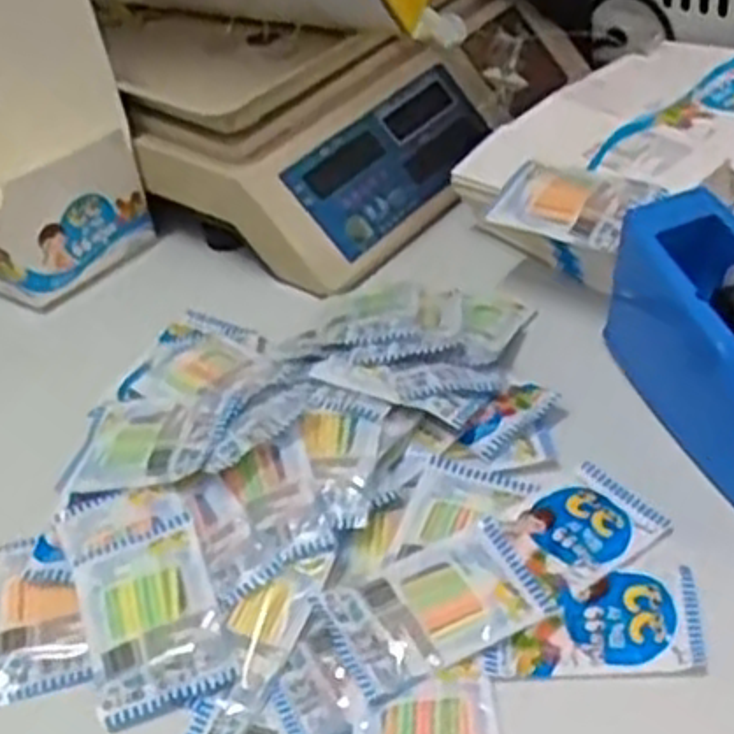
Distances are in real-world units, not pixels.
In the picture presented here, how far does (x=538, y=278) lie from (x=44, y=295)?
1.091 feet

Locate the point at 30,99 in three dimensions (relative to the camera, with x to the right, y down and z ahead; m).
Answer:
(-0.236, -0.188, 0.837)

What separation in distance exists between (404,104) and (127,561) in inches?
16.03

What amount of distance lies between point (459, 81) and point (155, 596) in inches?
18.36

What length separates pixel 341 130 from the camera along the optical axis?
77.7 cm

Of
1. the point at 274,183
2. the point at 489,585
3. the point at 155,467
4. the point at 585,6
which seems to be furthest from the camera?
the point at 585,6

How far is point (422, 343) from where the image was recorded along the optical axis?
0.642 m

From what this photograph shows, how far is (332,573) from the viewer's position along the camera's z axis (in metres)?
0.554

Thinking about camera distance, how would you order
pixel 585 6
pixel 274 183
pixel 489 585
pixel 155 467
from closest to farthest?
pixel 489 585 → pixel 155 467 → pixel 274 183 → pixel 585 6

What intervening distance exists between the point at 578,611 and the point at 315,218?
345mm

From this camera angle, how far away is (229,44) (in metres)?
0.818

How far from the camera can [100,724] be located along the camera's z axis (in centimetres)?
51.4

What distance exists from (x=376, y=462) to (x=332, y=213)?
0.757 feet

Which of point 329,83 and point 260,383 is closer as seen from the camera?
point 260,383

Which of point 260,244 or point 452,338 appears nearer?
point 452,338

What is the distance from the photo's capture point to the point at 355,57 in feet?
2.563

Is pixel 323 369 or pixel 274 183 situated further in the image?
pixel 274 183

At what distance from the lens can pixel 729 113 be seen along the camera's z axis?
0.742m

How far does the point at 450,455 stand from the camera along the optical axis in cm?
60.3

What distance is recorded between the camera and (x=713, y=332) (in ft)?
1.825

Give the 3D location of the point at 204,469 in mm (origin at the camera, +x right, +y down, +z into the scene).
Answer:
(-84, 55, 589)

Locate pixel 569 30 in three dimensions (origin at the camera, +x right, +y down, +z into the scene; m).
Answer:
(0.167, -0.274, 0.917)

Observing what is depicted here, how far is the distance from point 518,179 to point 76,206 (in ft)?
0.970
